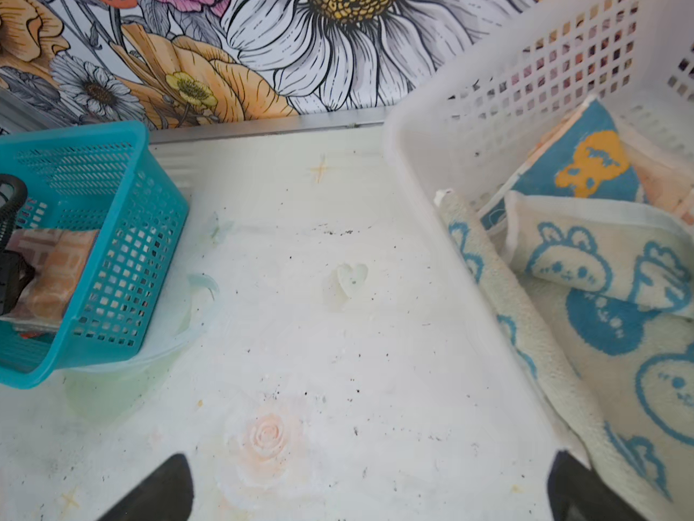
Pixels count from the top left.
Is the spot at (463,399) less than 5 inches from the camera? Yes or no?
No.
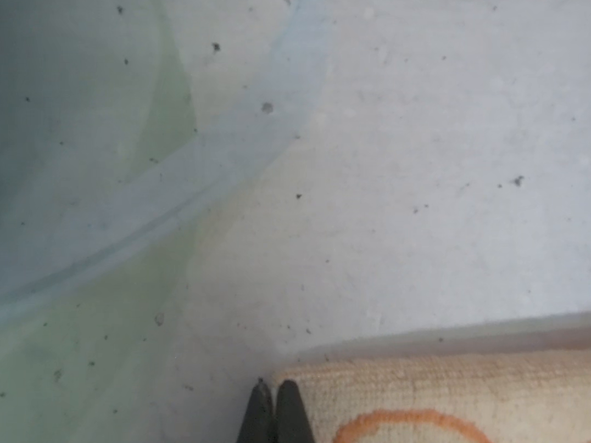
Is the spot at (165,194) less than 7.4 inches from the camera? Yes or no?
Yes.
